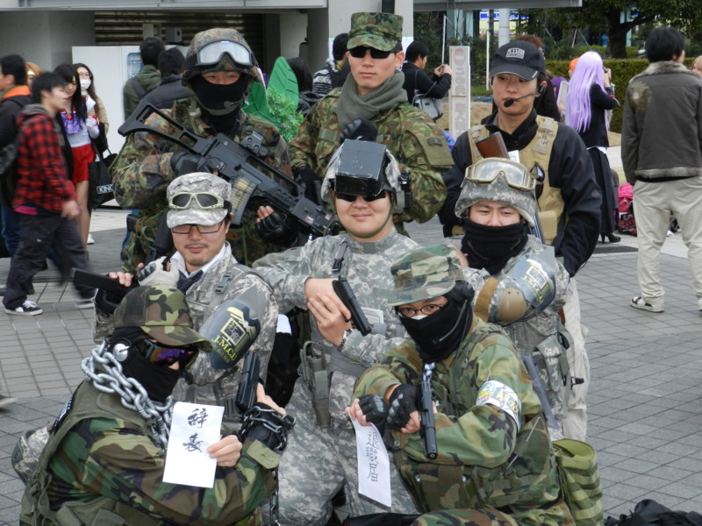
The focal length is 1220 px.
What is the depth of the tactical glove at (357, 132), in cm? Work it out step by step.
Edges: (342, 132), (377, 131)
Real size across the view ≈ 10.8 cm
Apparent size = √((377 − 342)² + (132 − 131)²) = 35 px
Distance = focal length × real size ÷ apparent size = 1220 × 10.8 ÷ 35 = 376.5 cm
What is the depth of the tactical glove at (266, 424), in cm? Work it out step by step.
Edges: (242, 419), (288, 436)
Real size across the view ≈ 11.8 cm
Apparent size = √((288 − 242)² + (436 − 419)²) = 49 px
Distance = focal length × real size ÷ apparent size = 1220 × 11.8 ÷ 49 = 293.8 cm
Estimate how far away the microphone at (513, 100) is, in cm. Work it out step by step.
Edges: (503, 105), (537, 92)
Real size across the view ≈ 12.3 cm
Apparent size = √((537 − 503)² + (105 − 92)²) = 36 px
Distance = focal length × real size ÷ apparent size = 1220 × 12.3 ÷ 36 = 416.8 cm
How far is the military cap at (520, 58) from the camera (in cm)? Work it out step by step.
Edges: (490, 63), (545, 62)
Real size across the view ≈ 18.0 cm
Apparent size = √((545 − 490)² + (63 − 62)²) = 55 px
Distance = focal length × real size ÷ apparent size = 1220 × 18.0 ÷ 55 = 399.3 cm
